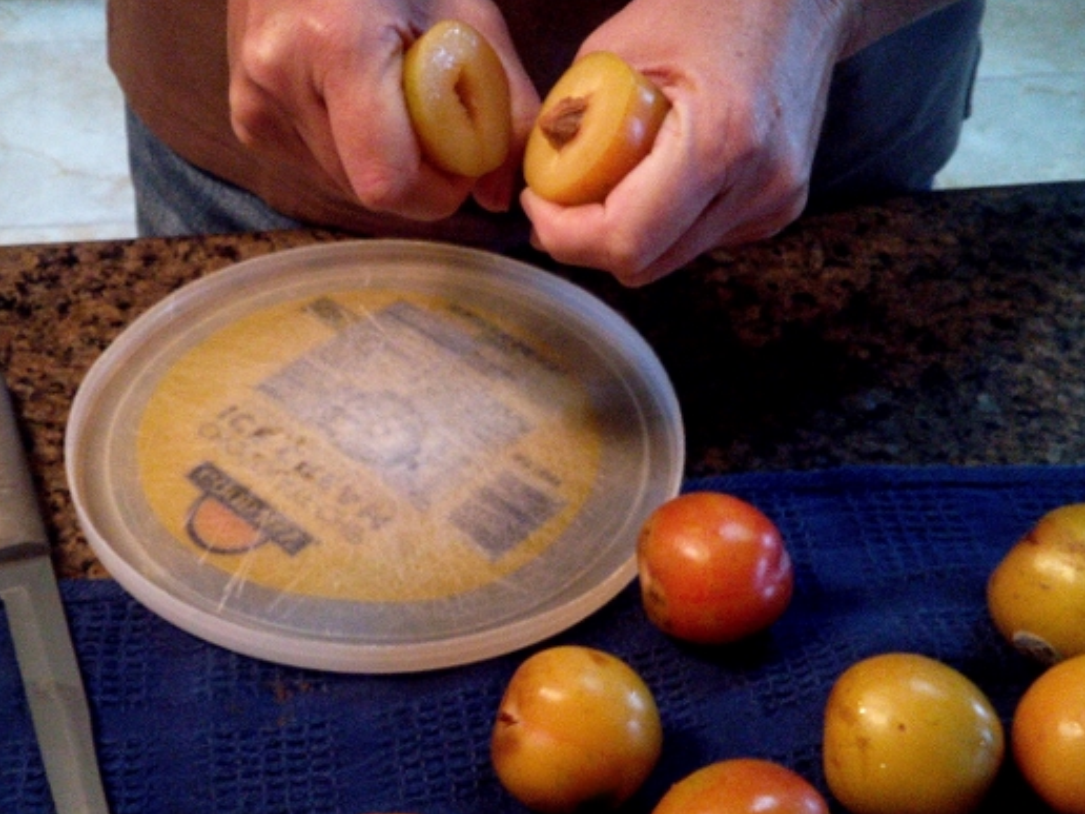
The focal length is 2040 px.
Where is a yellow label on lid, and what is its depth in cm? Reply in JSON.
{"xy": [369, 446], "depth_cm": 72.7}
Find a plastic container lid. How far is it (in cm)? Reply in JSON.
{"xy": [373, 455], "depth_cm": 72.5}
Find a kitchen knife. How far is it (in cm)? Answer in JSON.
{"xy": [45, 659], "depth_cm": 65.0}
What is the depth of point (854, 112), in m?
0.830
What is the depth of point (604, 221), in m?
0.648
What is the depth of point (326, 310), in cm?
77.2
